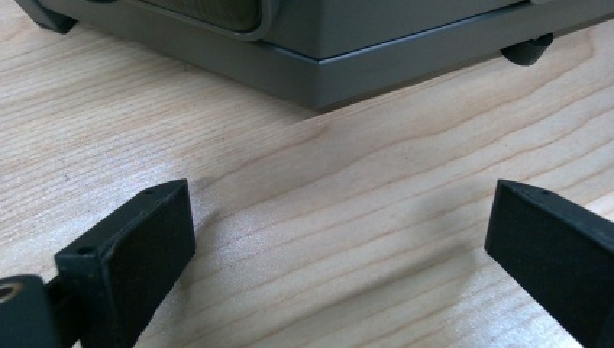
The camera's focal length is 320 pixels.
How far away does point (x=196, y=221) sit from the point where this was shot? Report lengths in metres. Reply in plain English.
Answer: The range from the camera to point (x=196, y=221) is 0.136 m.
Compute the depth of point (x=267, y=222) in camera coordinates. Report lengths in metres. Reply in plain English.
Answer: The distance between the lens and point (x=267, y=222) is 0.138 m.
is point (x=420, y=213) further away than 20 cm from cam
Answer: No.
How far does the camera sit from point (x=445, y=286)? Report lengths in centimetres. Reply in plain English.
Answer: Point (x=445, y=286) sits 13.2 cm from the camera.
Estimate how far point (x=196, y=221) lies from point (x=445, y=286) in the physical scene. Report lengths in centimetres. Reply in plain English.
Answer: The segment joining point (x=445, y=286) and point (x=196, y=221) has a length of 11.0 cm.
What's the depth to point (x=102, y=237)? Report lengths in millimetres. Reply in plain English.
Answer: Point (x=102, y=237) is at a depth of 65 mm.
